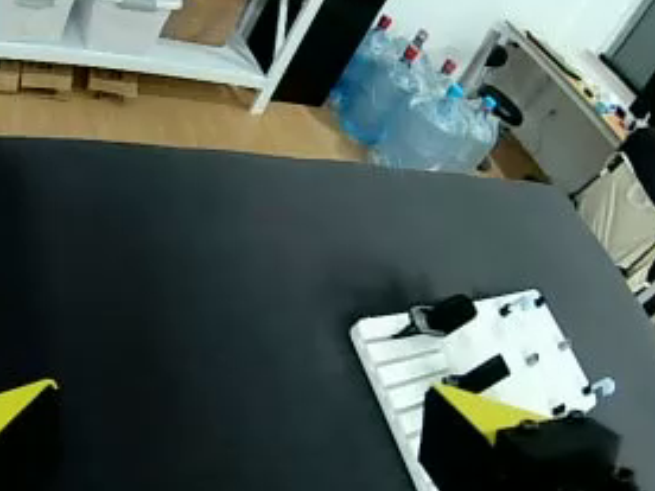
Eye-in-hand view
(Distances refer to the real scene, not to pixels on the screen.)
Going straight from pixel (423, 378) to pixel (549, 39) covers 316 cm.
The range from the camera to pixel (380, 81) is 199 cm.
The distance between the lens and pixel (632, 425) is 52 cm.
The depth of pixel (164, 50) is 160 cm.
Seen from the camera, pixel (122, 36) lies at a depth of 141 cm.
